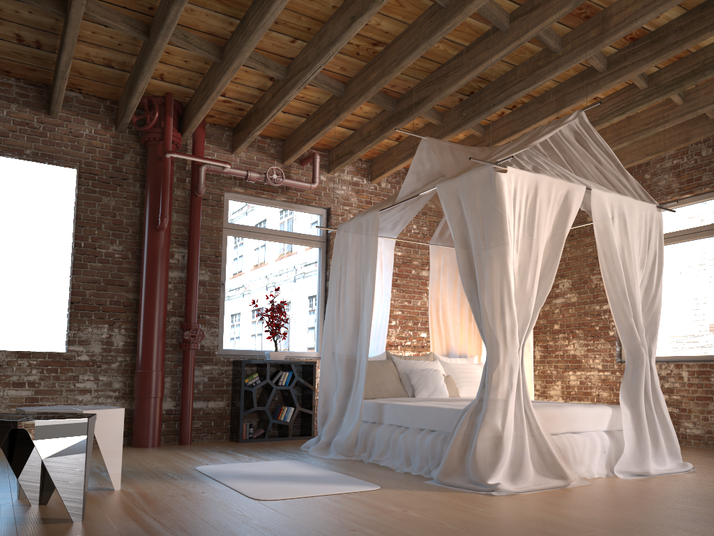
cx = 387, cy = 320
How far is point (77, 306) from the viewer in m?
5.81

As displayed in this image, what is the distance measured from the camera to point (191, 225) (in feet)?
20.4

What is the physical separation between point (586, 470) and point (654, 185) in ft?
13.3

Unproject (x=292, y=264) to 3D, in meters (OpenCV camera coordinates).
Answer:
(-1.10, -0.65, 7.12)

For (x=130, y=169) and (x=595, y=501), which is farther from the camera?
(x=130, y=169)

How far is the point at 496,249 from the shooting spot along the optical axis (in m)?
4.02

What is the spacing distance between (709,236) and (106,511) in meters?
6.18

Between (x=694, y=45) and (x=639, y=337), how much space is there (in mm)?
2644

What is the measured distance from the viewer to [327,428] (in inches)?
213

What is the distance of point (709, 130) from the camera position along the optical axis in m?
6.44

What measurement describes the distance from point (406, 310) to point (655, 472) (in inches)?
157

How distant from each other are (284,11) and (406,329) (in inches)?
161

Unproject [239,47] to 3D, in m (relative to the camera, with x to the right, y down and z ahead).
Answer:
(-1.17, -2.15, 4.82)

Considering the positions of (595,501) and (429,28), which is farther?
(429,28)

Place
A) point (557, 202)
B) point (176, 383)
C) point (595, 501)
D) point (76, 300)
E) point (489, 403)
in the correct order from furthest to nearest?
point (176, 383)
point (76, 300)
point (557, 202)
point (489, 403)
point (595, 501)

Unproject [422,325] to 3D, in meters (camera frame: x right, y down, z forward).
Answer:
(0.46, 0.06, 7.96)

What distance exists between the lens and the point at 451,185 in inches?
173

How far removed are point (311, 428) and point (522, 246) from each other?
351 centimetres

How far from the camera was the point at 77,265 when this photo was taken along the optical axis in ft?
19.1

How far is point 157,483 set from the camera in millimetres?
3933

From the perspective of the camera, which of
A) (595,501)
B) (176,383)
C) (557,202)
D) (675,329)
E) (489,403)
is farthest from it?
(675,329)

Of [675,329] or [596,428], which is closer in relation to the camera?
[596,428]

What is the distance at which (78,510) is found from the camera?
2.90 meters
